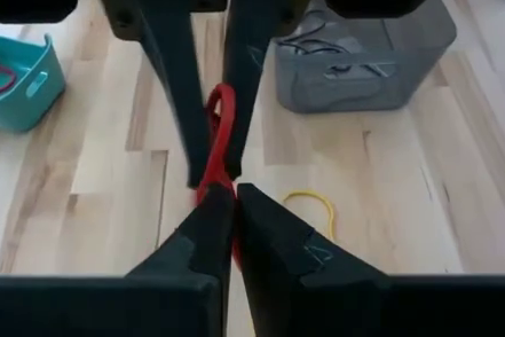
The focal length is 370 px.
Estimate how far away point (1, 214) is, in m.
0.332
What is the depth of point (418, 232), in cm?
27.6
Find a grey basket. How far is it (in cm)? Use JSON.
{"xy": [365, 78], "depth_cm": 30.3}
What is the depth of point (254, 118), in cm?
35.6
